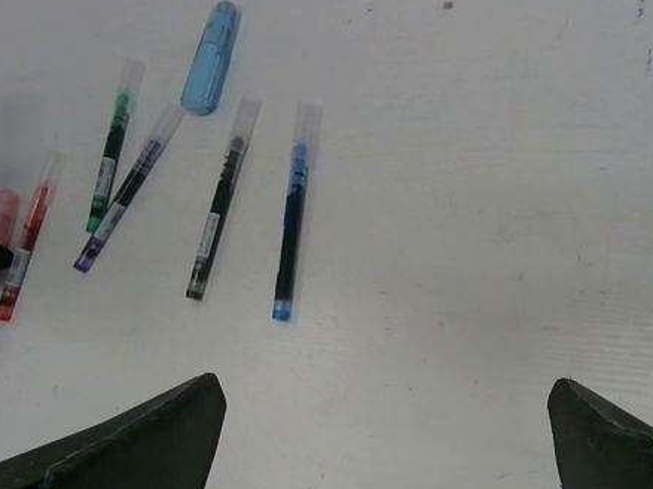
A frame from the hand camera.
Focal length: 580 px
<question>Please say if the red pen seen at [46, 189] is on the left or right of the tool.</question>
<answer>Left!</answer>
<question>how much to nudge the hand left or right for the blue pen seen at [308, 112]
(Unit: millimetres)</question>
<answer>Just about 61 millimetres to the left.</answer>
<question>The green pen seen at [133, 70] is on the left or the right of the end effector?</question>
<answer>Left, no doubt.</answer>
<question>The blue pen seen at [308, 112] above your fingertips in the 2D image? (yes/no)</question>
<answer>Yes.</answer>
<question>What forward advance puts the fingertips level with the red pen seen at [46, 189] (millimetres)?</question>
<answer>About 297 millimetres.</answer>
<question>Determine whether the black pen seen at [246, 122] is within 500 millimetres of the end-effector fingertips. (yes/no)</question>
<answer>yes</answer>
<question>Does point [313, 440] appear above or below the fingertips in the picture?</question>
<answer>In the picture, point [313, 440] is below the fingertips.</answer>
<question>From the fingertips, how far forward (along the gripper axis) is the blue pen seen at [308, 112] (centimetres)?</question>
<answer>Still 26.5 centimetres.</answer>
